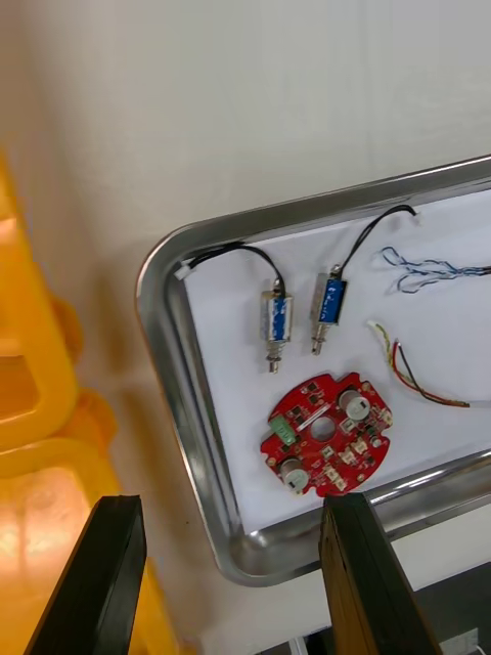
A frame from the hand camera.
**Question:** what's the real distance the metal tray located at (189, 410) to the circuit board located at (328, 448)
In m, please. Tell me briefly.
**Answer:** 0.111m or so.

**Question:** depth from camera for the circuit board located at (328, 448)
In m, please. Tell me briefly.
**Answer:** The circuit board located at (328, 448) sits about 0.281m away.

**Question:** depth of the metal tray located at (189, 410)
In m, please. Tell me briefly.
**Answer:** Close to 0.232m.

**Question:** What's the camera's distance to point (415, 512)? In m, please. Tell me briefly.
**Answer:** That's 0.303m.

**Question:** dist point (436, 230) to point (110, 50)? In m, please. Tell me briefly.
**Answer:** Best guess: 0.218m.

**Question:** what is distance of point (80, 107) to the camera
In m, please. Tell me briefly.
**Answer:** Roughly 0.202m from the viewpoint.

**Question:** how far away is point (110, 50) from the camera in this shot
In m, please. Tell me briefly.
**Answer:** Approximately 0.198m.

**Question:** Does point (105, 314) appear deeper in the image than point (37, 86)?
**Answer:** yes

